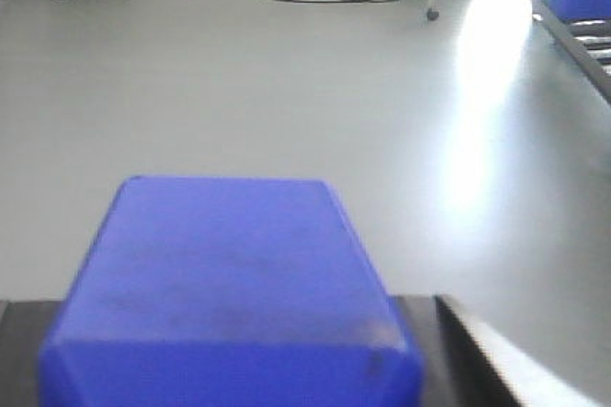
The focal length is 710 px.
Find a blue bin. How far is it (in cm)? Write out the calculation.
Location: (230, 358)
Endpoints: (42, 348), (415, 348)
Span in pixels = 415 − 42 = 373 px
Physical span ≈ 3.9 cm
Depth = focal length × physical span / span in pixels = 710 × 3.9 / 373 = 7.4 cm
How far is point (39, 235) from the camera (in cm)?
185.5
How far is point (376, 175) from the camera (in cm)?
215.9
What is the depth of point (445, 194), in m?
2.071
